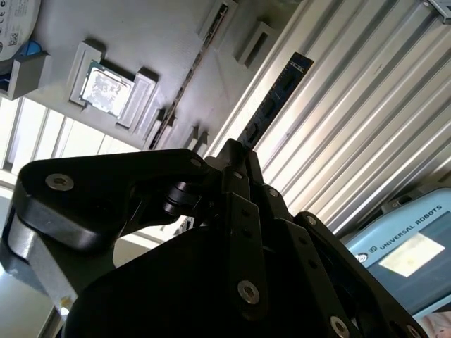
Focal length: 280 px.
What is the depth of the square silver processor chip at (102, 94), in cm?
24.5
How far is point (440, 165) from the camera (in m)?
0.318
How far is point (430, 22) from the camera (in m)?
0.239
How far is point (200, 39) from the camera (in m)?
0.230
